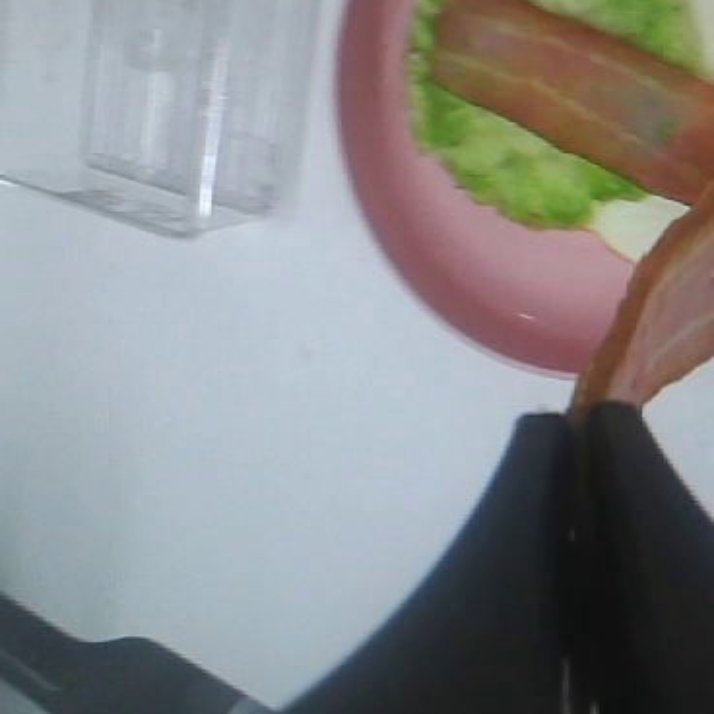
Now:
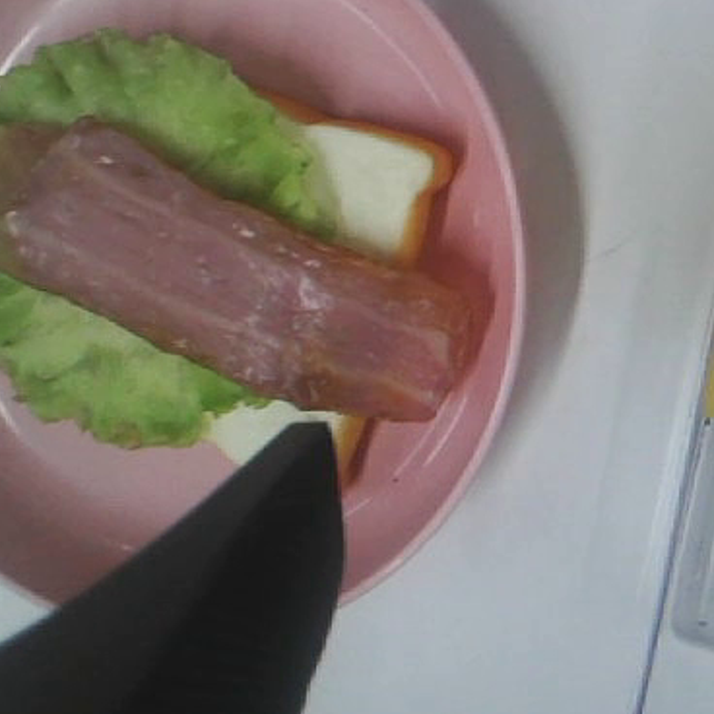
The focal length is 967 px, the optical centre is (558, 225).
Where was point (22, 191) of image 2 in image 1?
[463, 29]
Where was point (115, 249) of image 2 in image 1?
[528, 75]
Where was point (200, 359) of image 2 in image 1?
[585, 154]
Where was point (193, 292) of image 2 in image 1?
[583, 107]
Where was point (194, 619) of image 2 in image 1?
on the gripper
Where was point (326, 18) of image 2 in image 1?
out of view
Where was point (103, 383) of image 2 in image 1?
[518, 179]
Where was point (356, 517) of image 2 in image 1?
[691, 309]
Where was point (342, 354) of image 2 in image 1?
[696, 158]
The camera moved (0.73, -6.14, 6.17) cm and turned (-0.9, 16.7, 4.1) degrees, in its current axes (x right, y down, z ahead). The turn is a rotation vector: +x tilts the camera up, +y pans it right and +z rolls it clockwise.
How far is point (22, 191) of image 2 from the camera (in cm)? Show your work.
In image 1: (463, 29)
Lens distortion: small
Without the rotation = (463, 29) rotated by (0.9, -16.7, -4.1) degrees = (144, 16)
Disparity in y = 16 − 191 = -175 px
Pixels from centre = 16 − 225 = -209 px
Depth = (focal length × move down − pixels from centre × move ahead) ÷ disparity = (967 × (-6.14) − (-209) × 6.17) ÷ (-175) = (-5937.38 − (-1289.53)) ÷ (-175) = -4647.85 ÷ (-175) = 26.6 cm
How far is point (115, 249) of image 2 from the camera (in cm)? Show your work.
In image 1: (528, 75)
Lens distortion: small
Without the rotation = (528, 75) rotated by (0.9, -16.7, -4.1) degrees = (222, 64)
Disparity in y = 64 − 249 = -185 px
Pixels from centre = 64 − 225 = -161 px
Depth = (focal length × move down − pixels from centre × move ahead) ÷ disparity = (967 × (-6.14) − (-161) × 6.17) ÷ (-185) = (-5937.38 − (-993.37)) ÷ (-185) = -4944.01 ÷ (-185) = 26.7 cm
